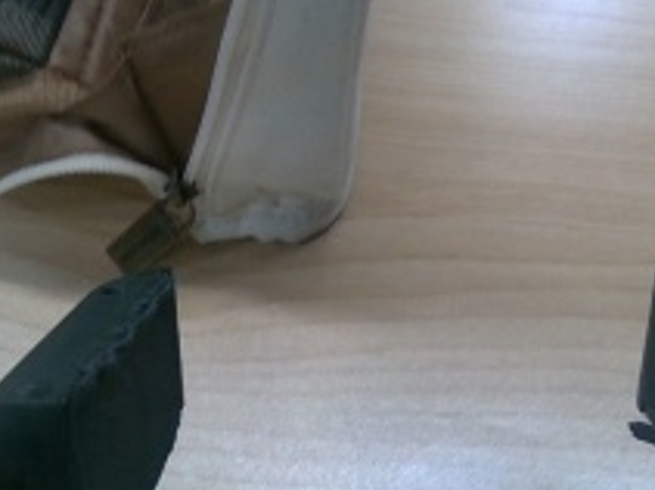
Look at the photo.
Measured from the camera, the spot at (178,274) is 7 inches away.
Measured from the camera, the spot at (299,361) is 6 inches away.
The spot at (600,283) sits 6 inches from the camera.
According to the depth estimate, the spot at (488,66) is 8 inches from the camera.
